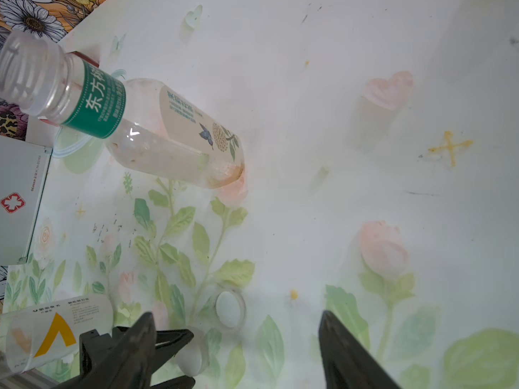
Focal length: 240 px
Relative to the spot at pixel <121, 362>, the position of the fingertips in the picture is higher.
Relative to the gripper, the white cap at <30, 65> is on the left.
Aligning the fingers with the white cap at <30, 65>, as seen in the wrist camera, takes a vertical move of 3.3 in up.
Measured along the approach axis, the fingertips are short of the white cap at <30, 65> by 2.7 in.
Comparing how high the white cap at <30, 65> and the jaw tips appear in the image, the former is higher.
